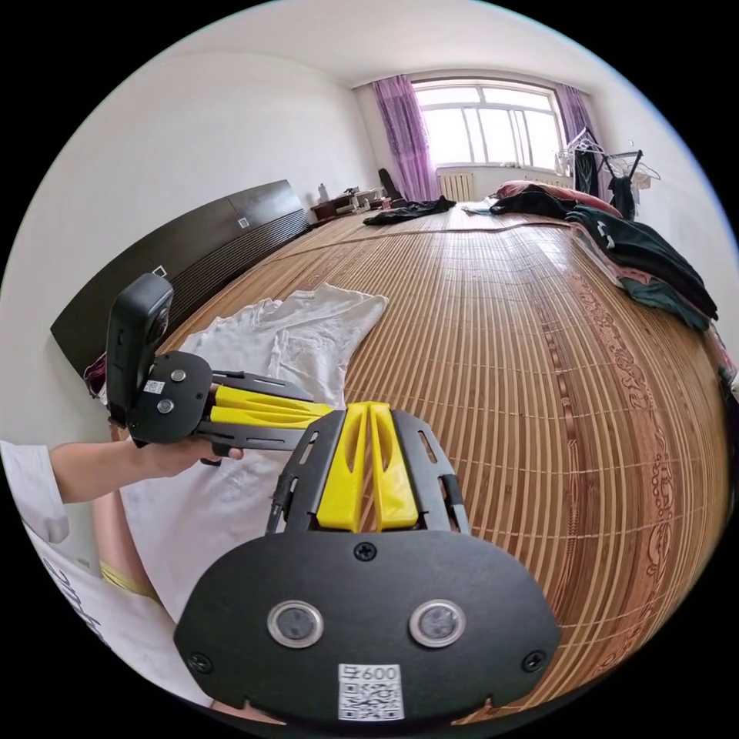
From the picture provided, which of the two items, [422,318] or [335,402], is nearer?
[335,402]

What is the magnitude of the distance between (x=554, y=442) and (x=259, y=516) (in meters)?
0.36

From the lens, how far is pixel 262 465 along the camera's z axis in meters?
0.26

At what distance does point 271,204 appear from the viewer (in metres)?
1.63

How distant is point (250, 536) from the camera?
7.78 inches

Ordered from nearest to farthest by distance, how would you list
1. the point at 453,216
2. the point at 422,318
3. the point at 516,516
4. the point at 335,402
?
the point at 516,516 < the point at 335,402 < the point at 422,318 < the point at 453,216

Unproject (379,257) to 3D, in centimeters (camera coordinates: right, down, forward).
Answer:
(2.9, -40.3, 65.8)

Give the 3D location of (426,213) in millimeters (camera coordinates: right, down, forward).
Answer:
(337, -995, 1063)

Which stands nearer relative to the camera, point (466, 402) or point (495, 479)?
point (495, 479)

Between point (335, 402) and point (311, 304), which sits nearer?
point (335, 402)

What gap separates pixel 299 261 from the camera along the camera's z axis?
88.7cm

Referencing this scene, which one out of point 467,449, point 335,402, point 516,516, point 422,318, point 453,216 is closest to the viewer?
point 516,516

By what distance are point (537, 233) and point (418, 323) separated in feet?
2.24

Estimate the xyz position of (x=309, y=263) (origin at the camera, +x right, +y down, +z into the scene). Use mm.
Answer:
(-253, -477, 808)

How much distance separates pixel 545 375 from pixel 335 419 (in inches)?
11.87

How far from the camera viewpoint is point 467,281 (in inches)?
17.59

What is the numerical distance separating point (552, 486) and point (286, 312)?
2.037 feet

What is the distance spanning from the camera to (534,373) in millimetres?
253

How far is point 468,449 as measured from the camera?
0.717 ft

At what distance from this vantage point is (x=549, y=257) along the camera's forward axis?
1.327ft

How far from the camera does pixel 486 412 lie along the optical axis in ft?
0.79

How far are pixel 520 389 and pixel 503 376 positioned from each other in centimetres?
3.0

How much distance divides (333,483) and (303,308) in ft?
1.71
